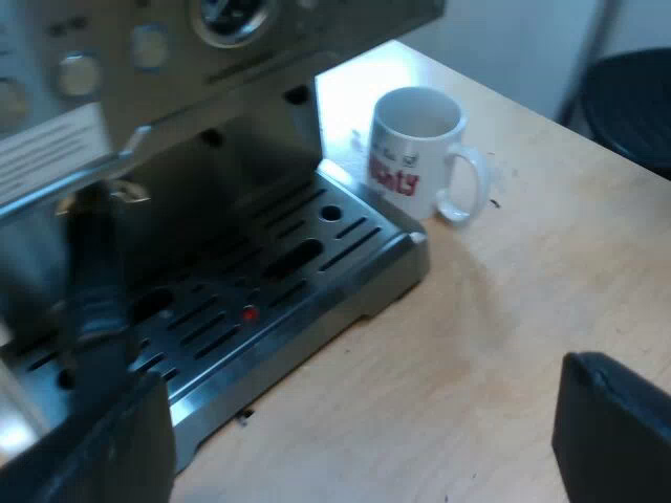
What is the true 3D distance from the espresso machine located at (182, 235) to the white mug located at (417, 121)? [inches]
9.8 inches

open gripper how much for the white mug? [inches]
3.8 inches

Find the depth of the white mug. [inches]
23.3 inches

